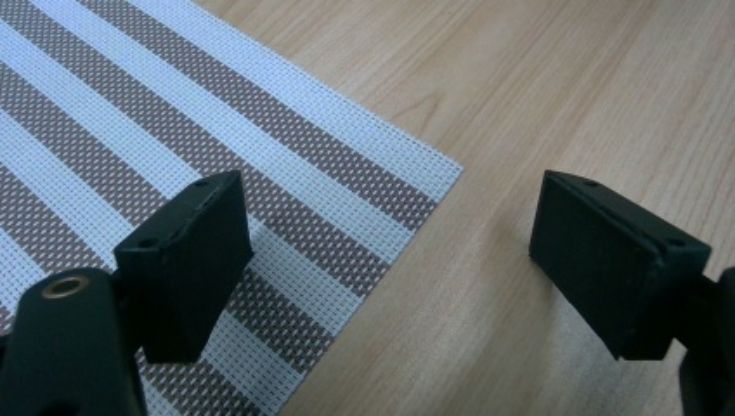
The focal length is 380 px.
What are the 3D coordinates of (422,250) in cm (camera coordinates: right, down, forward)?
(1.5, 1.1, 10.2)

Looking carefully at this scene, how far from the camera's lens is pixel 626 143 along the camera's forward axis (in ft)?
0.380

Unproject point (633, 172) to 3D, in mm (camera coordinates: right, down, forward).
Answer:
(80, -11, 112)

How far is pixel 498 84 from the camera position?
125 millimetres

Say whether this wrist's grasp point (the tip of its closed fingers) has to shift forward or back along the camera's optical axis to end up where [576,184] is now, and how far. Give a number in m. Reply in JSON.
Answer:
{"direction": "back", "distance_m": 0.027}

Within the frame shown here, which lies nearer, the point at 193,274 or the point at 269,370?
the point at 193,274

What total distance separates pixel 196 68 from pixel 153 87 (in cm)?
1.5

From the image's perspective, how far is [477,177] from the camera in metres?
0.111

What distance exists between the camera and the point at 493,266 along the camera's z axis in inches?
3.95

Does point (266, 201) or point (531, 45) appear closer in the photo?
point (266, 201)

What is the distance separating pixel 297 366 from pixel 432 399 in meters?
0.033

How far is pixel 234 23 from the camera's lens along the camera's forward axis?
0.137 meters

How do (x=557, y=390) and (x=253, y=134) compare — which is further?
(x=253, y=134)

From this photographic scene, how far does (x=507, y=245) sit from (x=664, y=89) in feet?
0.269

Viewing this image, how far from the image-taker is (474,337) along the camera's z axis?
0.093 meters

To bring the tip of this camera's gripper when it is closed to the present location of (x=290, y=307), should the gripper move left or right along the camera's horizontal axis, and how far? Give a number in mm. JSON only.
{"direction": "left", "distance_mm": 24}

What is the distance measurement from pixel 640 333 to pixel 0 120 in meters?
0.180

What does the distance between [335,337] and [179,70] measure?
0.103 meters

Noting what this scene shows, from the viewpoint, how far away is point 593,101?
0.122 m

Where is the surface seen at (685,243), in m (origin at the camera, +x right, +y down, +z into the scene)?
(0.052, 0.006, 0.061)

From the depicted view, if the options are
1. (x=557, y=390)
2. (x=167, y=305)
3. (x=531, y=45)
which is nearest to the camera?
(x=167, y=305)

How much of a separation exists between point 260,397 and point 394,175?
2.64 inches

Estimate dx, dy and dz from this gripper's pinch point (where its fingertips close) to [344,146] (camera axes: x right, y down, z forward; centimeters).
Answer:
(-1.2, -1.4, 0.7)

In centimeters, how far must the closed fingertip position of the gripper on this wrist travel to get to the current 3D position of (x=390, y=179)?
0.5

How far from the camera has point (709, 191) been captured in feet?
0.358

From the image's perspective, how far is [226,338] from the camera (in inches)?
3.63

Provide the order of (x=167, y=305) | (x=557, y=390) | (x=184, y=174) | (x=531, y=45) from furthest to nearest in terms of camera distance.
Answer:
(x=531, y=45), (x=184, y=174), (x=557, y=390), (x=167, y=305)
